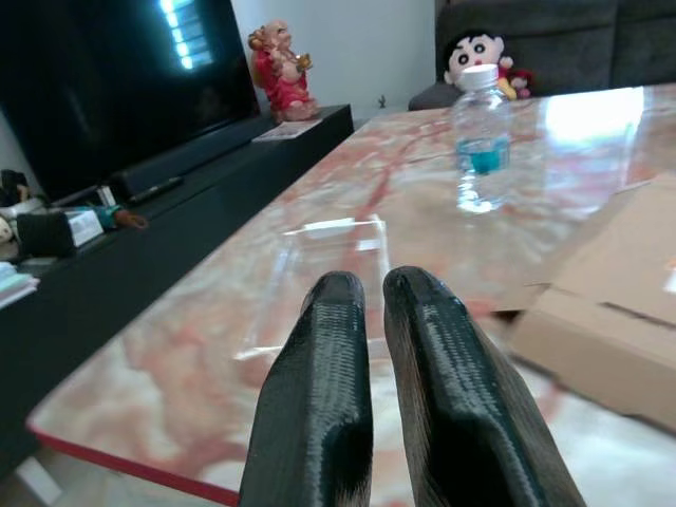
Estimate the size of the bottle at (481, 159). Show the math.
Physical span ≈ 13.5 cm
Edge pixels: (481, 66), (481, 212)
Span in the image = 212 - 66 = 146 px
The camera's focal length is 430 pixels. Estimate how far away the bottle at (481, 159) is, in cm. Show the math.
Depth = focal length * physical span / span in the image = 430 * 13.5 / 146 = 39.8 cm
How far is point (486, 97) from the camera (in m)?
0.381
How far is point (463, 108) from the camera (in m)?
0.391
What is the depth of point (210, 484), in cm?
21.6
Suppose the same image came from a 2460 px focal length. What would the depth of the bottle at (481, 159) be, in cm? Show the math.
Depth = focal length * physical span / span in the image = 2460 * 13.5 / 146 = 227.5 cm
